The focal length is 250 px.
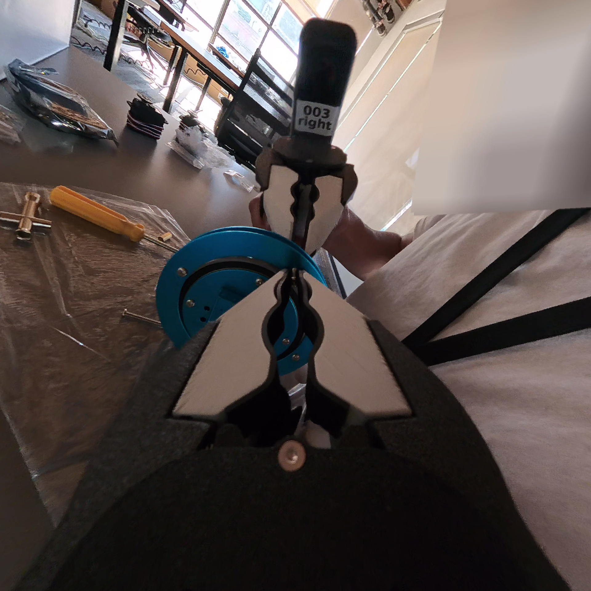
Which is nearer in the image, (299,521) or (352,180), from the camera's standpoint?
(299,521)

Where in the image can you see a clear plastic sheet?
[64, 319]

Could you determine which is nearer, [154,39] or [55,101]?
[55,101]

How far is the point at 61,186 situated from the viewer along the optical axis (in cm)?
20.6

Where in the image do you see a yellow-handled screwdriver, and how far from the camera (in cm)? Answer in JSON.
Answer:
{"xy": [96, 212], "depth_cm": 21.5}

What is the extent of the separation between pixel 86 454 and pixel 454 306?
0.26 meters

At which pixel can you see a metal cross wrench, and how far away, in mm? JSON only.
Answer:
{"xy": [24, 220], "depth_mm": 177}

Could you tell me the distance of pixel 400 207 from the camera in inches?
96.04

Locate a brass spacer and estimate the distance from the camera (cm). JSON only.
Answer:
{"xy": [165, 237], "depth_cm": 25.8}

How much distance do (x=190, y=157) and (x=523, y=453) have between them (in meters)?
0.54

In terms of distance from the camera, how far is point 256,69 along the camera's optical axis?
1.67m

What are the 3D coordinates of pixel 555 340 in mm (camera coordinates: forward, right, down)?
(149, 156, 27)

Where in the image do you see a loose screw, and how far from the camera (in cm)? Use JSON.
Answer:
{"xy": [140, 317], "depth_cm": 18.8}

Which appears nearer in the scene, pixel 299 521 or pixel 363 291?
pixel 299 521

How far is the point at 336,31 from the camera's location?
0.17 metres

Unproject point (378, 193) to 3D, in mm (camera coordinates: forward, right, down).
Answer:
(2850, 950, -1169)

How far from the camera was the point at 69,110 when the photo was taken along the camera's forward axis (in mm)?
279

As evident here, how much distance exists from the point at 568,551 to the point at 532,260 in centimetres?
16.6

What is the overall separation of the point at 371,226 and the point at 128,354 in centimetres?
288.5

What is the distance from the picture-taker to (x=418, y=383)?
71mm

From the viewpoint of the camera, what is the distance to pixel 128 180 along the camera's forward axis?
29.1 cm

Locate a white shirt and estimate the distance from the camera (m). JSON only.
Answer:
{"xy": [492, 385], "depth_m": 0.160}

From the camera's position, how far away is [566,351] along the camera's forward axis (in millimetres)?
143
